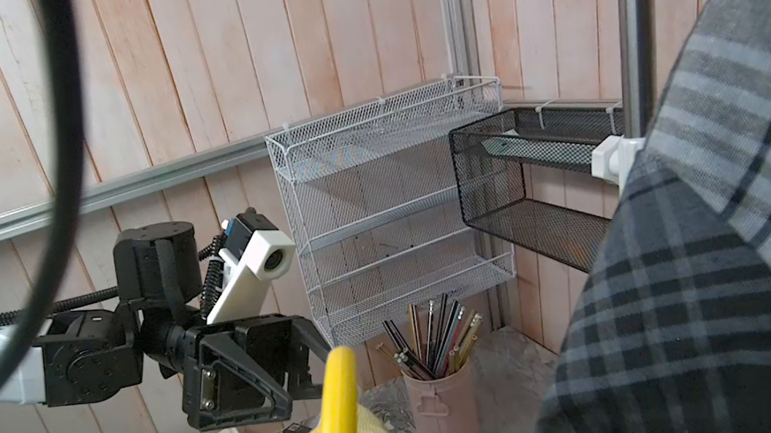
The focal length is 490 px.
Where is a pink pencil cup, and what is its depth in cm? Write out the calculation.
Position in the image: (443, 401)
Endpoints: (412, 416), (475, 403)
Size in the image = √((475 - 412)² + (416 - 403)²) = 64 px
Physical size ≈ 9.1 cm
Distance from the camera = focal length · physical size / size in the image = 490 · 9.1 / 64 = 69.7 cm
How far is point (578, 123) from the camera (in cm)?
61.0
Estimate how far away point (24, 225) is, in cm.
67.3
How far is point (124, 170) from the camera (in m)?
0.723
